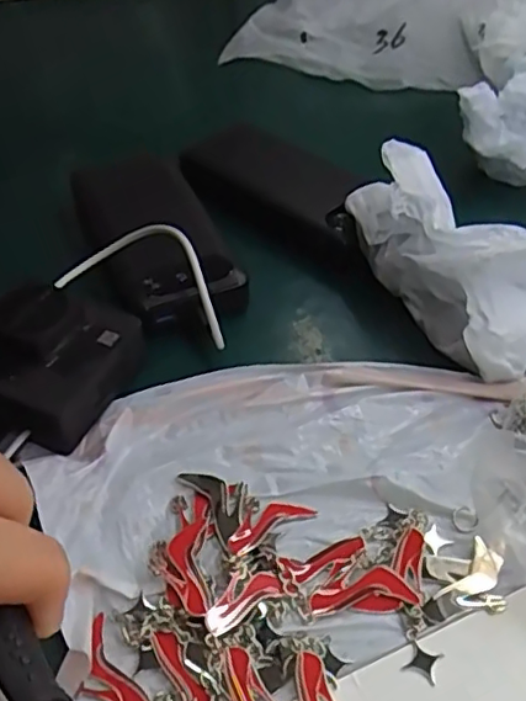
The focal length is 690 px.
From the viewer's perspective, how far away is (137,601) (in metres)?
0.29

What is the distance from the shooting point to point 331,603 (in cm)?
29.3

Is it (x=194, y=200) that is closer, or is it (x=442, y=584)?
(x=442, y=584)

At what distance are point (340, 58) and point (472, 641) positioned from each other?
20.19 inches

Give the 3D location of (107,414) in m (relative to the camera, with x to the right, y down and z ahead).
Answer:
(-0.082, 0.034, 0.368)

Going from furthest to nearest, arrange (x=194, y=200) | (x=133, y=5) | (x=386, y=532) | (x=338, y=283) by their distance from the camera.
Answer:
(x=133, y=5) > (x=194, y=200) > (x=338, y=283) > (x=386, y=532)

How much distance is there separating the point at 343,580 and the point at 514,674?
0.08 metres

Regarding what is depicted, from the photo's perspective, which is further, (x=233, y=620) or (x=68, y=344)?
(x=68, y=344)

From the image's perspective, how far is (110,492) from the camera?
1.079 feet

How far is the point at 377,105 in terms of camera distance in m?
0.64

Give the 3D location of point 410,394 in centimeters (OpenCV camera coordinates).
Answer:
(8.0, 2.4, 37.4)

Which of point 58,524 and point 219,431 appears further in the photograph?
point 219,431

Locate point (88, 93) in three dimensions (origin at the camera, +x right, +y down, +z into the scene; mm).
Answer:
(-208, -305, 857)

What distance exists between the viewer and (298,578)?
0.30m

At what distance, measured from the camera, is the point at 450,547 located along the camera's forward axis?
1.032 feet

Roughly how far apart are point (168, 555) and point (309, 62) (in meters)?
0.49

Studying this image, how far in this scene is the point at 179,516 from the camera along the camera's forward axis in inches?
12.79

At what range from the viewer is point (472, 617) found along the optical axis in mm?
288

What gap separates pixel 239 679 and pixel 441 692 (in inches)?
3.20

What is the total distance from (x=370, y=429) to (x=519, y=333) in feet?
0.31

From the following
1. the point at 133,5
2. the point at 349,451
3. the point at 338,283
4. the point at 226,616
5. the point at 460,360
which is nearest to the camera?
the point at 226,616

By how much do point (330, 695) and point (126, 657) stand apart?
85mm

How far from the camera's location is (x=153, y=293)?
40.1 centimetres
